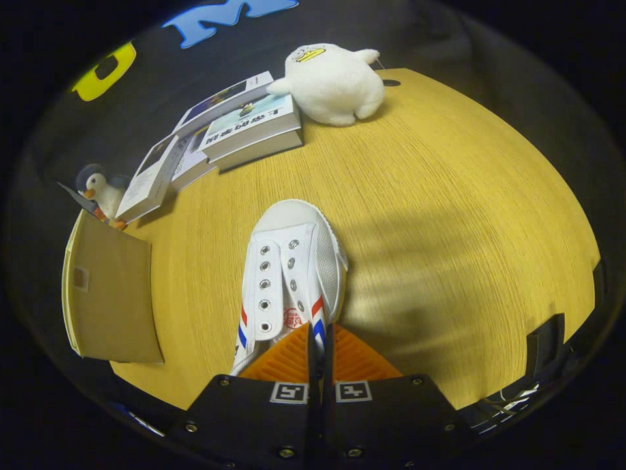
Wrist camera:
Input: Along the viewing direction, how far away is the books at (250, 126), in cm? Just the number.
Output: 27.0
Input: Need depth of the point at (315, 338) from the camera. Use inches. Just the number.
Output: 4.8
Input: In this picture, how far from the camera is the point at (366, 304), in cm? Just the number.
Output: 19.4
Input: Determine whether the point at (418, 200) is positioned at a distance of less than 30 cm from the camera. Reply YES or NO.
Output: YES
